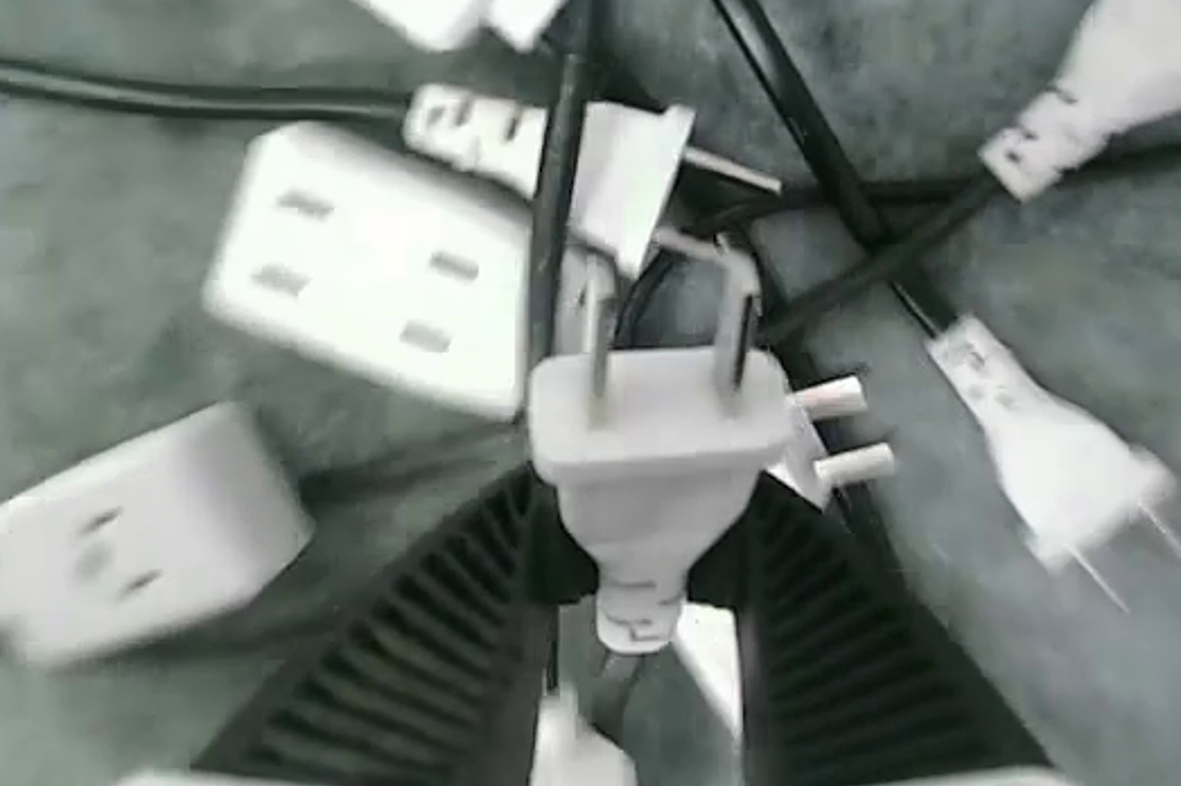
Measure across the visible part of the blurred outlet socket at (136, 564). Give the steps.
True size ~ 3.7 cm
Edge pixels: (92, 457), (166, 635)
Apparent size = sqrt((166 - 92)**2 + (635 - 457)**2) = 193 px
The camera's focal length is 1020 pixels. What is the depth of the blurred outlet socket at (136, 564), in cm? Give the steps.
Distance from the camera = focal length * true size / apparent size = 1020 * 3.7 / 193 = 19.6 cm
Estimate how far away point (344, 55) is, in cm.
18.3
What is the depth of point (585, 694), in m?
0.201
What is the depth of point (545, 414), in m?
0.100
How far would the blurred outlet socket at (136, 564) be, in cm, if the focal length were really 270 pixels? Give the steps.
Distance from the camera = focal length * true size / apparent size = 270 * 3.7 / 193 = 5.2 cm
